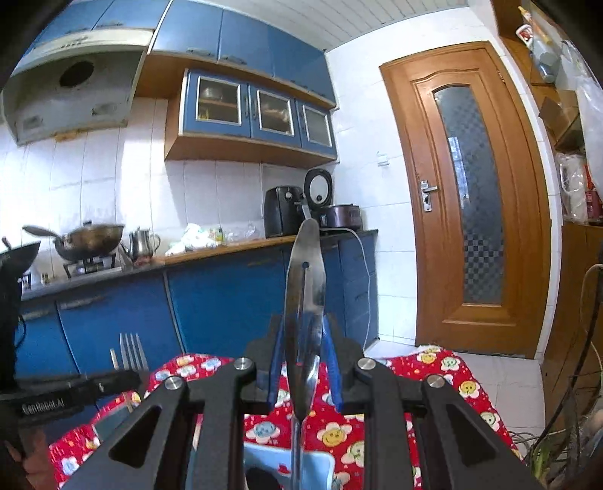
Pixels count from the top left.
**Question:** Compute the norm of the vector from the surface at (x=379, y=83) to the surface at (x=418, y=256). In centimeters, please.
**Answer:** Straight line: 118.8 centimeters.

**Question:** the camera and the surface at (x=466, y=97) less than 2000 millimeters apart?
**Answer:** Yes.

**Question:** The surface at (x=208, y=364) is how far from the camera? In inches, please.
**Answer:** About 15.8 inches.

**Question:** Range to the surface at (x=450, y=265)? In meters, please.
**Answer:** Approximately 1.109 meters.

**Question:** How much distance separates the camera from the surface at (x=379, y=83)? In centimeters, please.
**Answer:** Close to 115.0 centimeters.

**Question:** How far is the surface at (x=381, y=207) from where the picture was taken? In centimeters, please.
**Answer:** Around 137.7 centimeters.

